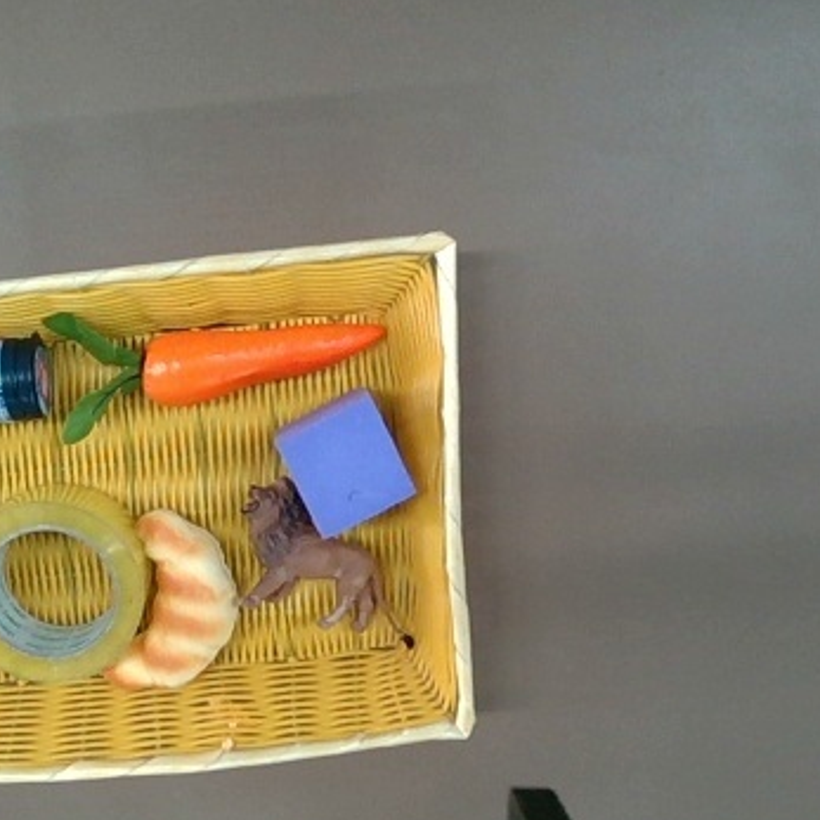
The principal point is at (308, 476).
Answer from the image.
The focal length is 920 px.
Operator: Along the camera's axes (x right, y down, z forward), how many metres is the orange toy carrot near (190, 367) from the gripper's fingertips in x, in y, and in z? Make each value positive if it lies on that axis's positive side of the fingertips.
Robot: -0.057, -0.122, 0.359
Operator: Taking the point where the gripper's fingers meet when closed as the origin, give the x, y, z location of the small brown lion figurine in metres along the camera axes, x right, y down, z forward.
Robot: 0.002, -0.013, 0.383
